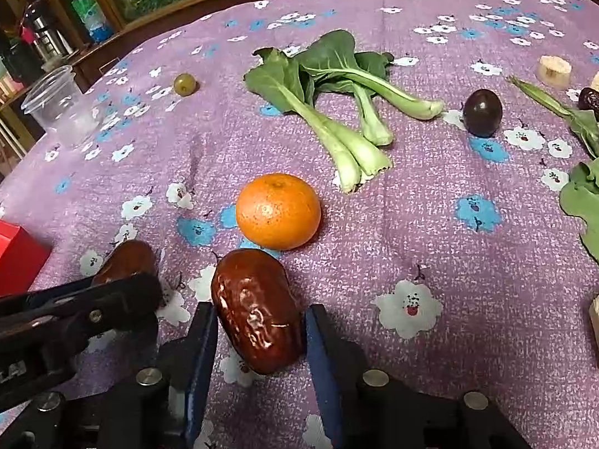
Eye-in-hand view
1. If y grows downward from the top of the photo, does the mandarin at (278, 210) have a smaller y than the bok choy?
no
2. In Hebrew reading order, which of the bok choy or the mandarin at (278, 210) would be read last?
the mandarin
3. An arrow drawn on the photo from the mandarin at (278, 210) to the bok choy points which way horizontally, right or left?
right
